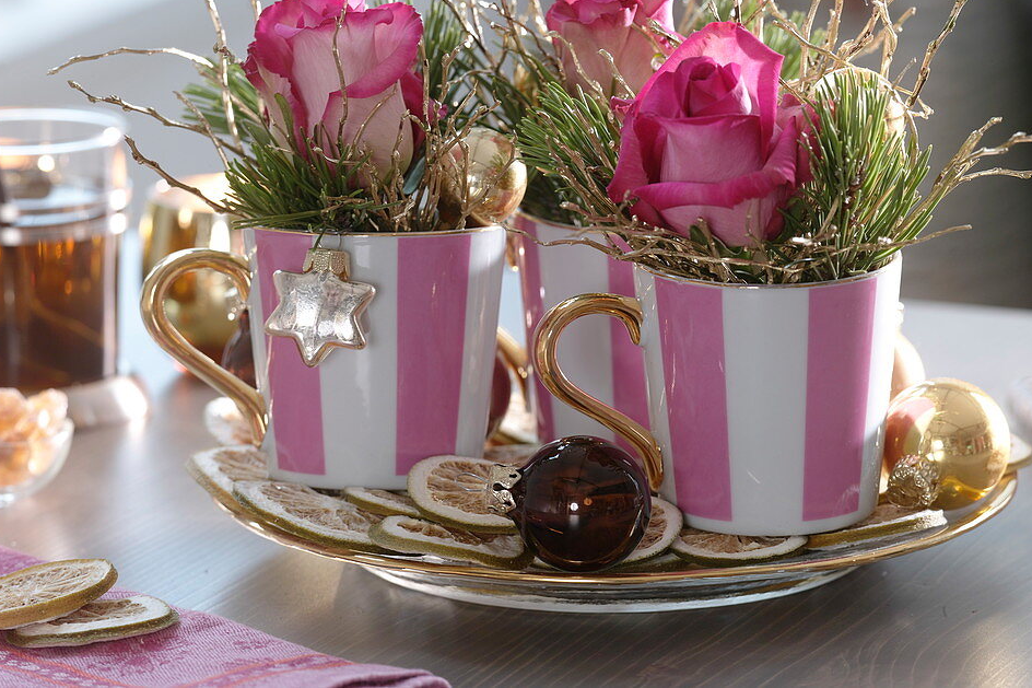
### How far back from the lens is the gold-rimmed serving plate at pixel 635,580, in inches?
About 23.1 inches

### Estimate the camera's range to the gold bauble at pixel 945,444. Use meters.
About 0.631 meters

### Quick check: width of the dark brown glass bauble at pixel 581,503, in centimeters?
About 3.8 centimeters

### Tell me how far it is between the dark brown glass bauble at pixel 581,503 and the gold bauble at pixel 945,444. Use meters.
About 0.119 meters

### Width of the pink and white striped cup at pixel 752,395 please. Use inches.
About 2.8 inches

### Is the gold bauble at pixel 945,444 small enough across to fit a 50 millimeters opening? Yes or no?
Yes

